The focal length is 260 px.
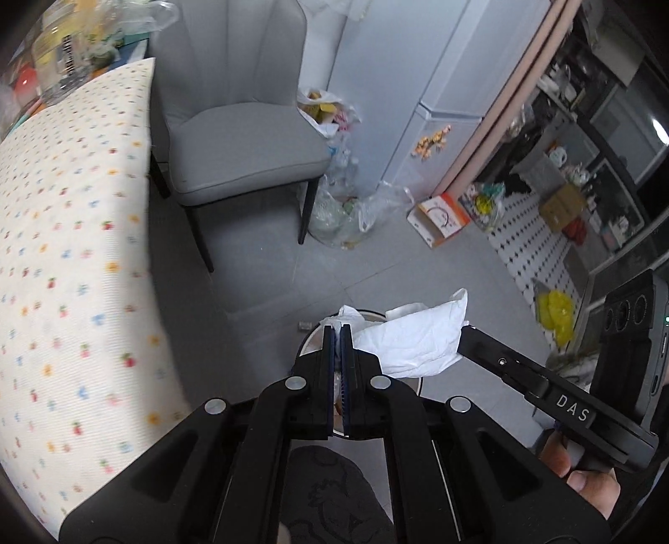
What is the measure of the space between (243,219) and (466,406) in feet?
3.400

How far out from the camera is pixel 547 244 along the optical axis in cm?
156.2

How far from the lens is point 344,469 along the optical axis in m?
0.270

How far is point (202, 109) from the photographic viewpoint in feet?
2.067

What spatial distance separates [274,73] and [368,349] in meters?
0.856

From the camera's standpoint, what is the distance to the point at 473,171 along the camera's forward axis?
1065 millimetres

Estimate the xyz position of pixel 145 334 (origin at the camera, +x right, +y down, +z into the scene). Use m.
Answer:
(-0.103, 0.036, 0.110)

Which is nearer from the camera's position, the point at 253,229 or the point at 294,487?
the point at 294,487

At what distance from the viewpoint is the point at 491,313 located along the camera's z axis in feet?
3.537

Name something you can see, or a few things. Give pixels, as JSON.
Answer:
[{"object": "counter", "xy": [63, 260]}]

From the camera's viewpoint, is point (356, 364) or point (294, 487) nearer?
point (356, 364)

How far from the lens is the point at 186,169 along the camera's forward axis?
1.689 feet

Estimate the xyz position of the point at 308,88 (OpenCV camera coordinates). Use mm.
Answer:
(-111, -767, 903)

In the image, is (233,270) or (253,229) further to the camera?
(253,229)

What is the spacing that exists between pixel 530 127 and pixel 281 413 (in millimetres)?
1734

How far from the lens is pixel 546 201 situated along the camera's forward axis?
1.710 metres

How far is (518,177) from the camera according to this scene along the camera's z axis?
72.04 inches

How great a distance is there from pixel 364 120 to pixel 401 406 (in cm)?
104.0
